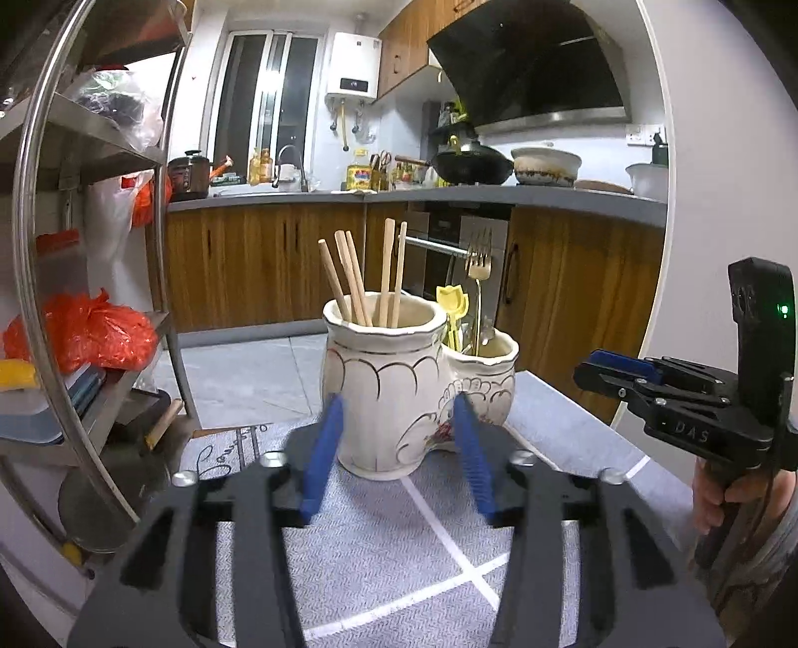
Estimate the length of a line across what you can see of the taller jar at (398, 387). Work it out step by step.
Real size: about 8.4 cm
Endpoints: (322, 387), (444, 387)
Size in pixels = 444 - 322 = 122 px
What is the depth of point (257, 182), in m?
1.764
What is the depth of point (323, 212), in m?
1.509
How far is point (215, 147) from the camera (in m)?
1.631
